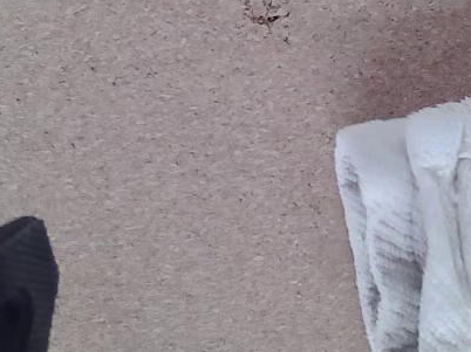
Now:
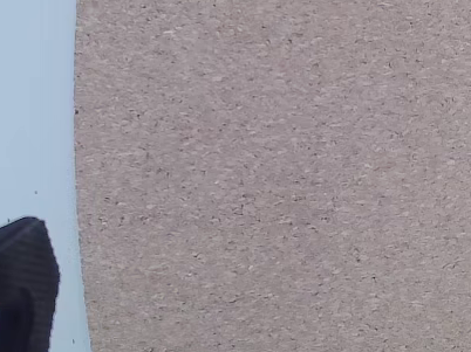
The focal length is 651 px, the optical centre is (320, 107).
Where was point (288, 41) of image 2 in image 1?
[71, 145]
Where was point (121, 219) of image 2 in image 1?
out of view
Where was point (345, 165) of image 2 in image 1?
[144, 266]
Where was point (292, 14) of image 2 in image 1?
[71, 117]
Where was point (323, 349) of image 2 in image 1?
out of view
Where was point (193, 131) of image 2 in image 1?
hidden
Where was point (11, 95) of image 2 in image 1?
out of view
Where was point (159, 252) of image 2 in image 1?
out of view
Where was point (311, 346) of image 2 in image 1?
out of view
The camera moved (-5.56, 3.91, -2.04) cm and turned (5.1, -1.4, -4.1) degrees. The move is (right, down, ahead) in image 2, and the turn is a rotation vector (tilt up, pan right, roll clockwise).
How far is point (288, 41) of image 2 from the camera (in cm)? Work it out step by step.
In image 1: (71, 145)
Lens distortion: too large to triangulate
Estimated depth ≈ 18.5 cm
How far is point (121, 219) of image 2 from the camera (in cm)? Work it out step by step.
In image 1: out of view, so can't triangulate
Estimated depth ≈ 18.1 cm
